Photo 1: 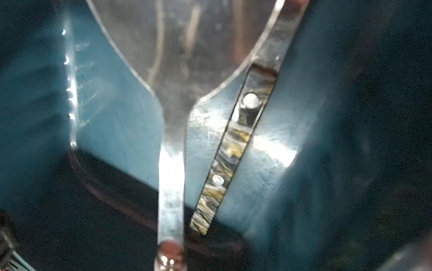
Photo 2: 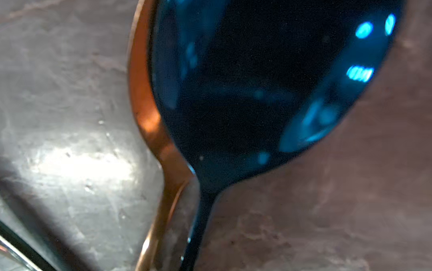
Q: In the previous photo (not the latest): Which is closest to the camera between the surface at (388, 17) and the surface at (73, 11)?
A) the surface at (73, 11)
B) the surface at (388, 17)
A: B)
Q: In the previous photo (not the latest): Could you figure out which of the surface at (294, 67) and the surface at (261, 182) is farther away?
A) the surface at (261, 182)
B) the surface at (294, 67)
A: A)
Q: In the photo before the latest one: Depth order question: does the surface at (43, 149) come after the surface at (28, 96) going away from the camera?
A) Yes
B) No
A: A)
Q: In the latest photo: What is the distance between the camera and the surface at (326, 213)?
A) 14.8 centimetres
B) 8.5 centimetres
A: B)
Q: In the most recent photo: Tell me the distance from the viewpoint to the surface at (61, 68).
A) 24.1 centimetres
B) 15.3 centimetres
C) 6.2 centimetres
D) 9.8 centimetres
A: C)
